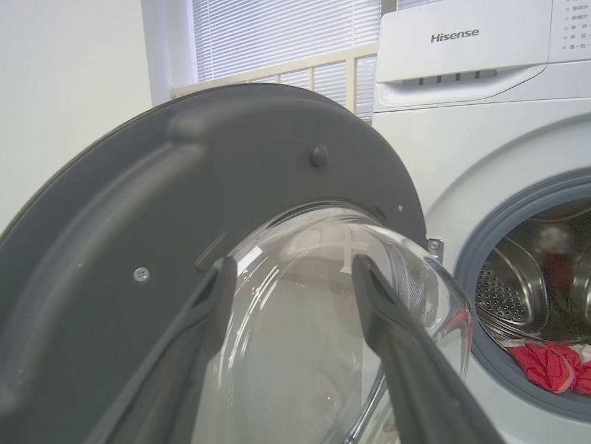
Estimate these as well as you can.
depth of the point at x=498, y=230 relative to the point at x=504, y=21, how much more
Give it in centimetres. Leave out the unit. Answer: 5.8
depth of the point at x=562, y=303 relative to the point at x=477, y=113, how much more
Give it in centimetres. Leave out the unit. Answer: 29.0
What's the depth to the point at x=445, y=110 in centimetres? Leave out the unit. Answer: 36.3
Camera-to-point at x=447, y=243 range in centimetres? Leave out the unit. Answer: 41.1
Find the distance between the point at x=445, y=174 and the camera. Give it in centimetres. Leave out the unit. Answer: 38.3
